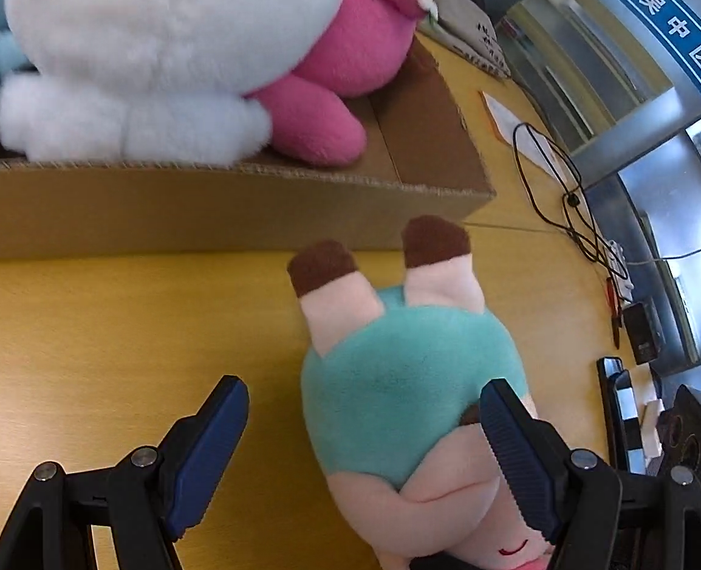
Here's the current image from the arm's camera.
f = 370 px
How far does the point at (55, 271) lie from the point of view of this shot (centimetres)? 14.9 cm
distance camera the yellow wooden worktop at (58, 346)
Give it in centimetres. 13.9 cm
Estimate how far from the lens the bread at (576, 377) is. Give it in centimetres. bread not visible
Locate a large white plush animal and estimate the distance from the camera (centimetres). (167, 11), 8.0 cm
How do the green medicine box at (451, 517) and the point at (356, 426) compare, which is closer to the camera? no green medicine box visible
